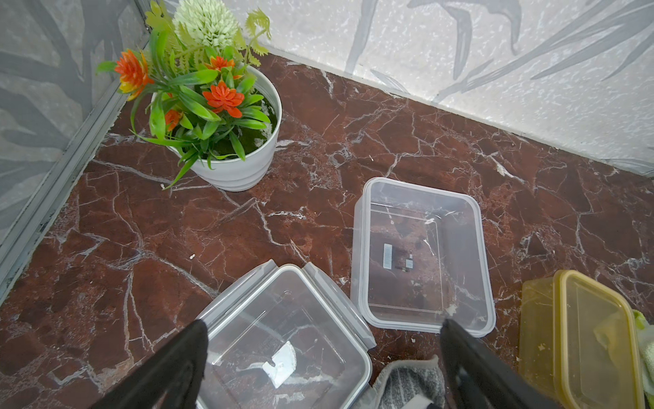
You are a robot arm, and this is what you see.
Looking down the gripper's axis, the fingertips are behind the grey fluffy cloth located at 407,378 by 9.2cm.
From the hand camera's perspective, the grey fluffy cloth located at 407,378 is offset from the gripper centerline by 20.8cm down.
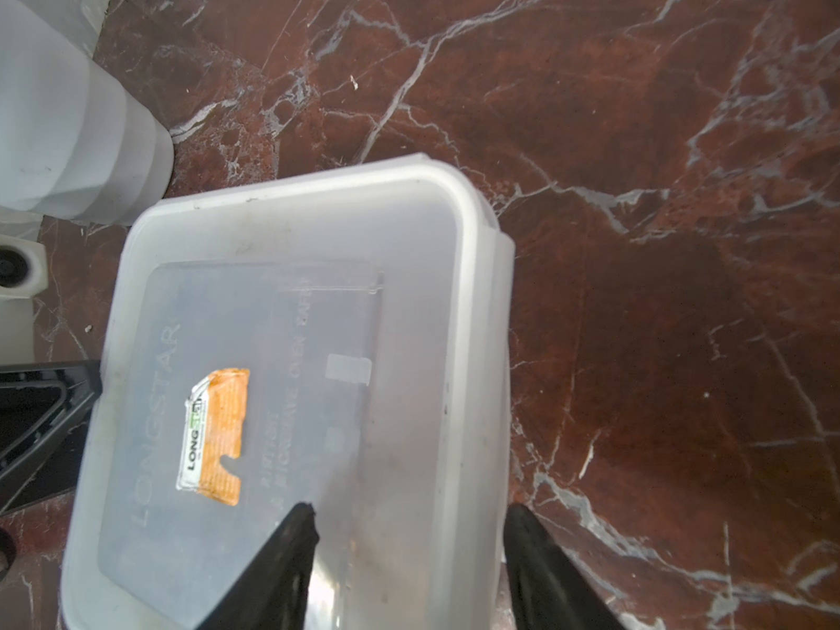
Looking down the gripper's axis, the fingertips are behind the flower pot located at 52,145 by 18.2cm.
From the hand camera's perspective, the flower pot located at 52,145 is offset from the gripper centerline by 7.9cm up.
